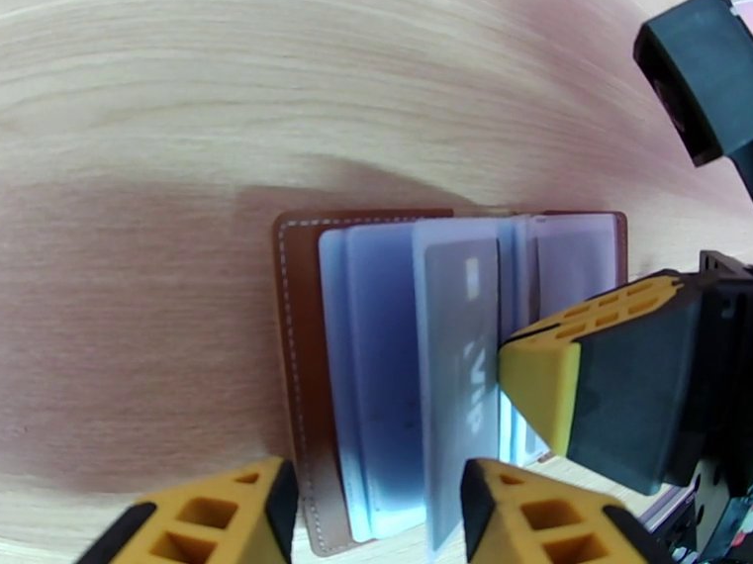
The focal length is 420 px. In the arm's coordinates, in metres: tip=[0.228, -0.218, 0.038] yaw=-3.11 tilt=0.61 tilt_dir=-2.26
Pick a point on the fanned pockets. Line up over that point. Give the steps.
Fanned pockets: at (374, 477)
Going straight down, the gripper lands at: (344, 440)
Gap right in the picture ≈ 0.008 m
Gap up in the picture ≈ -0.012 m
Picture right, in the arm's axes = (cos(yaw), sin(yaw)) = (cos(-3.11), sin(-3.11)) = (-1.000, -0.032)
Picture up, in the arm's axes = (-sin(yaw), cos(yaw)) = (0.032, -1.000)
Move = gap right × picture right + gap up × picture up = 0.008 × (-1.000, -0.032) + (-0.012) × (0.032, -1.000) = (-0.008, 0.012) m
Target = tip + move = (0.228, -0.218) + (-0.008, 0.012) = (0.220, -0.206) m
Length of the move = √((-0.008)² + 0.012²) = 0.014 m
Lined up before moving (within 0.02 m)? 0.014 < 0.02, so yes
